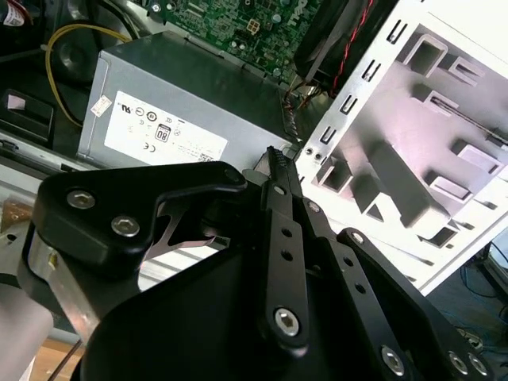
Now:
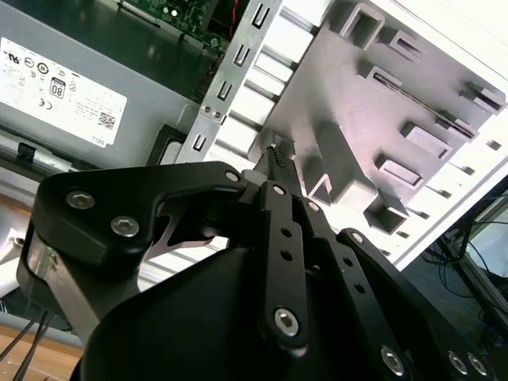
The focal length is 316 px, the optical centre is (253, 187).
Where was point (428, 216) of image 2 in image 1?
[473, 227]
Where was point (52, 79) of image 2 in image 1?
[159, 126]
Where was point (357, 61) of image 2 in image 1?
[412, 85]
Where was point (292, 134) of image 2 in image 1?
[344, 154]
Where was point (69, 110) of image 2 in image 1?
[171, 152]
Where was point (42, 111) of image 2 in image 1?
[145, 154]
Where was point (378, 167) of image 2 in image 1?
[428, 183]
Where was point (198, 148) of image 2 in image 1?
hidden
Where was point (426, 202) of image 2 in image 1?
[472, 214]
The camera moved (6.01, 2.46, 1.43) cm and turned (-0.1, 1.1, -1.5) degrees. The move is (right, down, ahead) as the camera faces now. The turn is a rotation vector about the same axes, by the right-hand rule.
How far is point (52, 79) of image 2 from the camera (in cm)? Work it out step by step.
Same point in image 1: (159, 126)
Lens distortion: small
With the camera's turn undone = (159, 126) rotated by (0.1, -1.1, 1.5) degrees = (154, 123)
Shift in x = 154 - 52 = 102 px
Pixels from centre = 154 - 253 = -99 px
Depth = (focal length × move right - pixels from centre × move ahead) / shift = (316 × 6.01 - (-99) × 1.43) / 102 = (1899.16 - (-141.57)) / 102 = 2040.73 / 102 = 20.0 cm
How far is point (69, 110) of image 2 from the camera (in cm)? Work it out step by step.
Same point in image 1: (171, 152)
Lens distortion: small
With the camera's turn undone = (171, 152) rotated by (0.1, -1.1, 1.5) degrees = (165, 149)
Shift in x = 165 - 69 = 96 px
Pixels from centre = 165 - 253 = -88 px
Depth = (focal length × move right - pixels from centre × move ahead) / shift = (316 × 6.01 - (-88) × 1.43) / 96 = (1899.16 - (-125.84)) / 96 = 2025 / 96 = 21.1 cm
